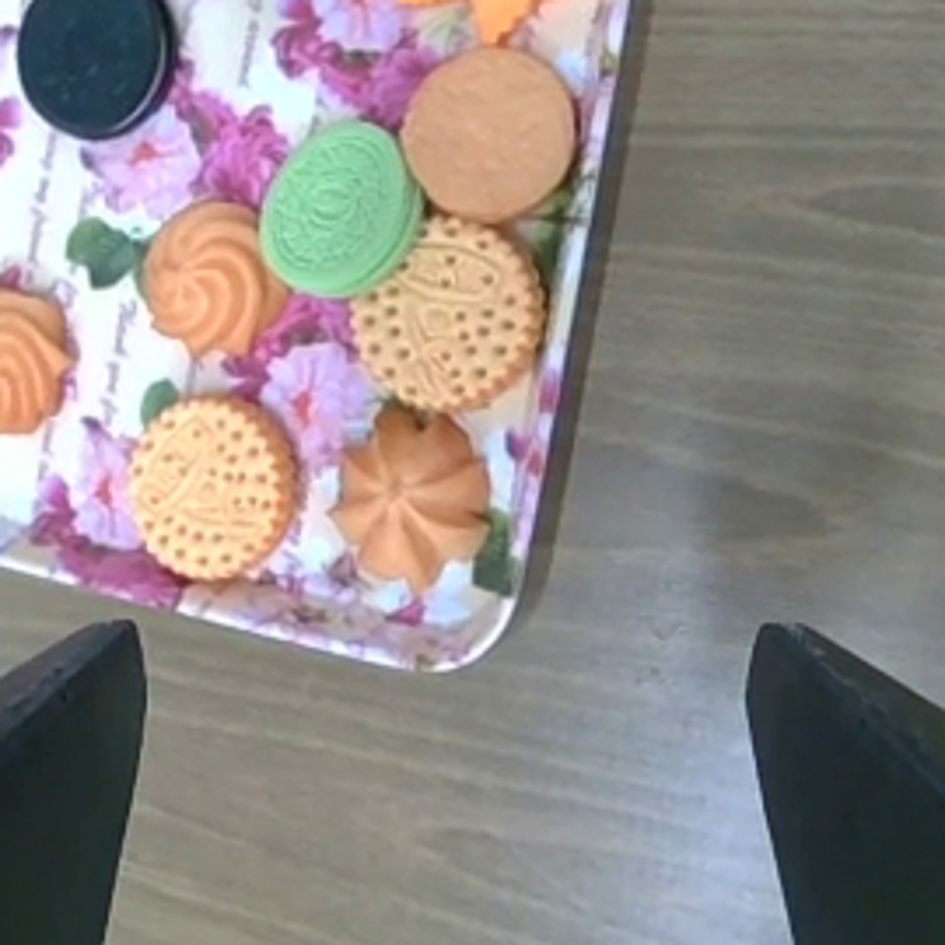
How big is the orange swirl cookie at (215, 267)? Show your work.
Real size: about 3.8 cm
Edges: (215, 204), (215, 351)
Size in pixels = 351 - 204 = 147 px
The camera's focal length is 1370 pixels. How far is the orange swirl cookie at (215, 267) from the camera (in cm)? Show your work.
Depth = focal length * real size / size in pixels = 1370 * 3.8 / 147 = 35.4 cm
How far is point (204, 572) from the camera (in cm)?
35.7
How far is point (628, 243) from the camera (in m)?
0.329
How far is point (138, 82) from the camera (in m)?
0.359
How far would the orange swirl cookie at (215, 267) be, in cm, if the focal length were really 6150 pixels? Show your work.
Depth = focal length * real size / size in pixels = 6150 * 3.8 / 147 = 159.0 cm
